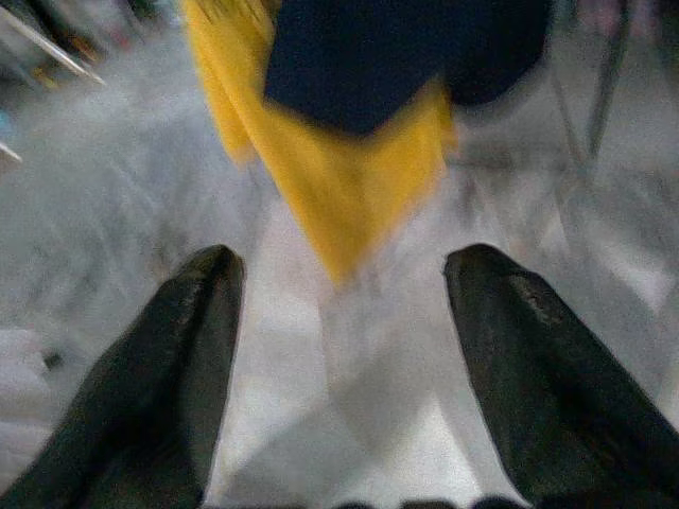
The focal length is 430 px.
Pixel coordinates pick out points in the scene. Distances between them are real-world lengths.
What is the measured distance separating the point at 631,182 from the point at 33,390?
4.554 feet

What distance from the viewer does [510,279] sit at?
0.07 metres

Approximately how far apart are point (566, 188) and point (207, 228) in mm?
884

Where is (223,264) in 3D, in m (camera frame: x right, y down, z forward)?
(-0.023, 0.003, 0.085)

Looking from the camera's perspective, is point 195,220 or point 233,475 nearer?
point 233,475

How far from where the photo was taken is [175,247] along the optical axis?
3.527ft

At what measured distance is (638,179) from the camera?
98.7 cm

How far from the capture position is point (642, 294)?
2.701 feet

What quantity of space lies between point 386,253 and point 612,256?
0.46 metres

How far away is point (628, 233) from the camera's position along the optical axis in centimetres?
90.4

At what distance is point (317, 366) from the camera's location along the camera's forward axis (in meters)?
0.83

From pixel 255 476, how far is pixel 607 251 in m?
0.81

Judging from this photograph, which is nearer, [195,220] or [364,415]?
[364,415]

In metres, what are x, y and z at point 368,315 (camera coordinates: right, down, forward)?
(0.055, 0.133, 0.881)

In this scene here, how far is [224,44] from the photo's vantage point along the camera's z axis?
1.466 feet

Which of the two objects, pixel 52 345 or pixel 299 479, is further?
pixel 52 345

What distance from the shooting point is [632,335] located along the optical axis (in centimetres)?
78.1

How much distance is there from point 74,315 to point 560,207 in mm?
1145

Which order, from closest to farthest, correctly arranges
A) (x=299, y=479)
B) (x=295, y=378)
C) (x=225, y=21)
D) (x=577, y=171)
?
(x=225, y=21)
(x=299, y=479)
(x=295, y=378)
(x=577, y=171)

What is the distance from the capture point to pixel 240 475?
2.401 feet

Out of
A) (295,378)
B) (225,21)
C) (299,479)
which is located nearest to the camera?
(225,21)

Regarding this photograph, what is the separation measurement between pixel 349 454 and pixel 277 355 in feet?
0.77

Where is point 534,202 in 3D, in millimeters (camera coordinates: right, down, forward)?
(447, -113, 994)
